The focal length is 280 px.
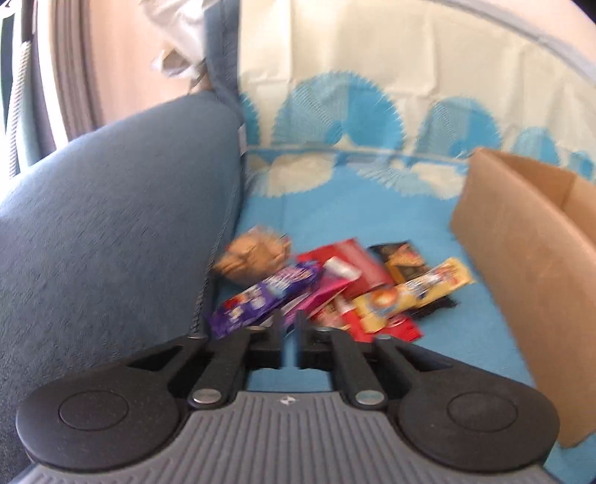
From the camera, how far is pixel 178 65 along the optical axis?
456 mm

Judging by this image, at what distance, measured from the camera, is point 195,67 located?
0.45 meters

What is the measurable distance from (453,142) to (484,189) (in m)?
0.32

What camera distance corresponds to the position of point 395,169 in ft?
1.67

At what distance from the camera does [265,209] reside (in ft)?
1.32

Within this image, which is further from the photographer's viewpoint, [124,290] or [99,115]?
[99,115]

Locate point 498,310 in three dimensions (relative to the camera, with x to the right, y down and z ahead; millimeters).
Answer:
(229, 68, 235)

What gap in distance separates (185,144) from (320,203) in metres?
0.23

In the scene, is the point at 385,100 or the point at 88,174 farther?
the point at 385,100

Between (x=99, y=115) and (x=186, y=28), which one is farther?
(x=99, y=115)

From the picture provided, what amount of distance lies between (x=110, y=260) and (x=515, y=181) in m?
0.34

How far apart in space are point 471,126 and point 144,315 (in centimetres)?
68.2

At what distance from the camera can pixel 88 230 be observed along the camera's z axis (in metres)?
0.11

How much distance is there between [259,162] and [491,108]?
0.56 m

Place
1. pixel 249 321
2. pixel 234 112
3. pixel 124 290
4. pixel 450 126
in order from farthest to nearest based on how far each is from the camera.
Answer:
pixel 450 126
pixel 234 112
pixel 249 321
pixel 124 290

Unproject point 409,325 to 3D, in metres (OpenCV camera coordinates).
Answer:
(0.106, 0.069, 0.224)

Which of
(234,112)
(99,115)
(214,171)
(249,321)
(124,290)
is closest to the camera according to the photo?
(124,290)

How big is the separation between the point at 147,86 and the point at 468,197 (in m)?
0.79

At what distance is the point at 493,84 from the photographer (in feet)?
1.43

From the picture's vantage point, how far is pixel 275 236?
0.27 m

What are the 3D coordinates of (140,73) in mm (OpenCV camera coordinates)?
(-415, -486, 568)

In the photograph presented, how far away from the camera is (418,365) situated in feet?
0.25

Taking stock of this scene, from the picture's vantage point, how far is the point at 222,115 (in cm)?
38.4
